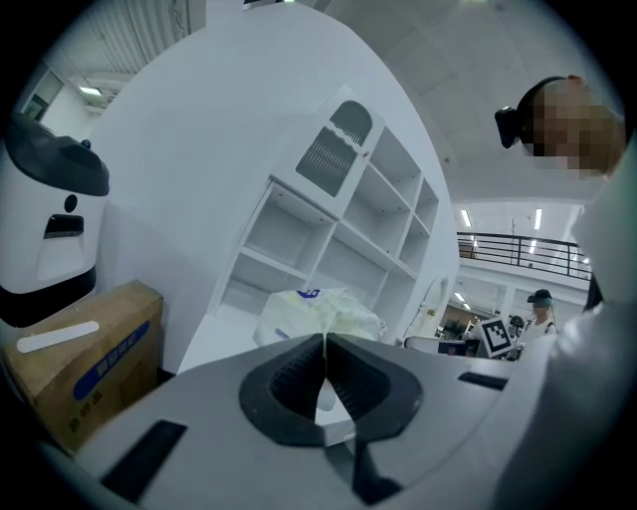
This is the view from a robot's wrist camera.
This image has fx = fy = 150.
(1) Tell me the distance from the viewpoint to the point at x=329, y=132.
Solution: 49.9 cm
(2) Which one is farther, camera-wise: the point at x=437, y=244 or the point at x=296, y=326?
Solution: the point at x=437, y=244
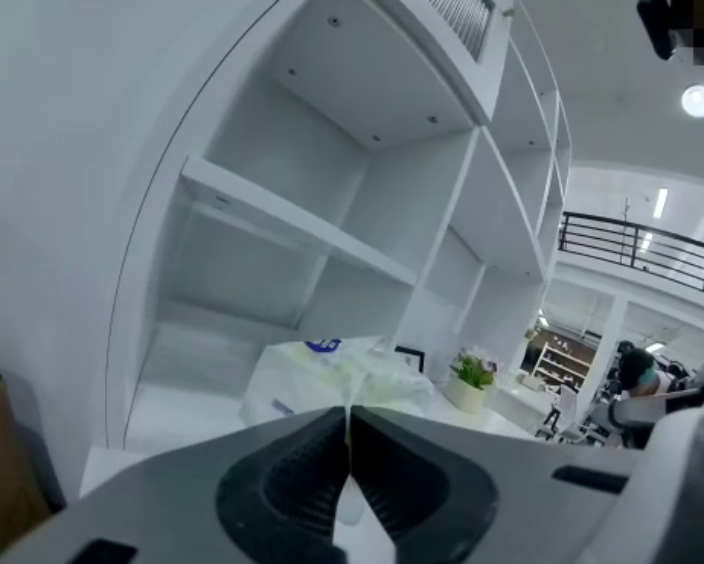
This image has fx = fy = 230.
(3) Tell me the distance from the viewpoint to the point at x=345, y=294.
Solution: 37.0 cm
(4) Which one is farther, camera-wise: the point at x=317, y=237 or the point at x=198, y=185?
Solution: the point at x=317, y=237
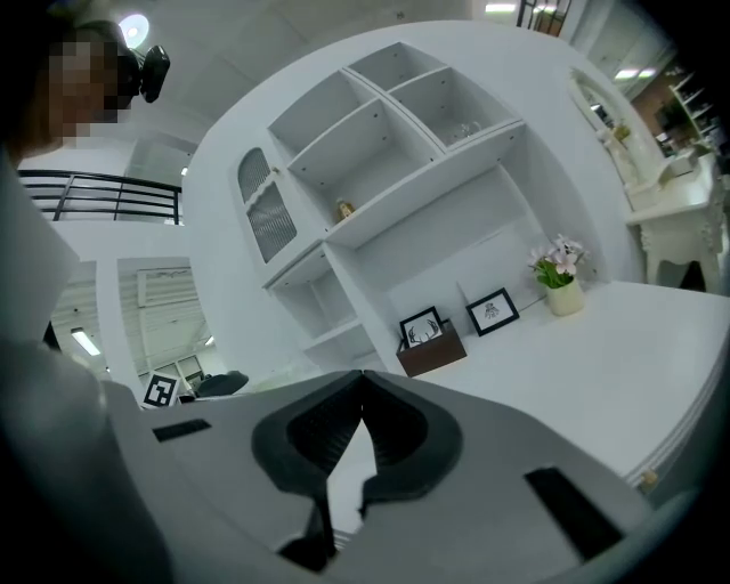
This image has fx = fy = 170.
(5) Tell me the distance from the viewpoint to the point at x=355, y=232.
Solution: 53.8 cm
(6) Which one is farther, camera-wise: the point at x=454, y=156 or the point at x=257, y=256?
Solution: the point at x=257, y=256
